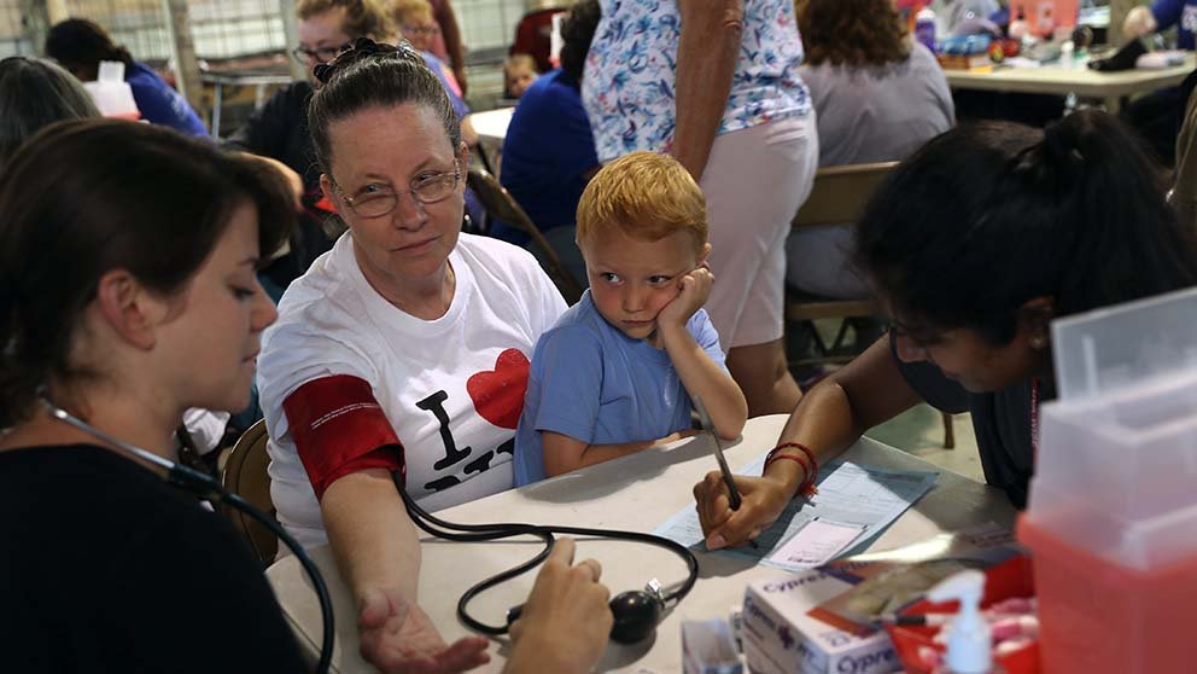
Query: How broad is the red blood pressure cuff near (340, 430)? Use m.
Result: 0.15 m
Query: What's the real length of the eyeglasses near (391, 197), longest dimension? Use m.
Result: 0.13 m
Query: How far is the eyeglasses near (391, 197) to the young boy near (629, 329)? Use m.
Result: 0.32 m
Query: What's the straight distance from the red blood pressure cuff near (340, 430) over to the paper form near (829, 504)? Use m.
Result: 0.53 m
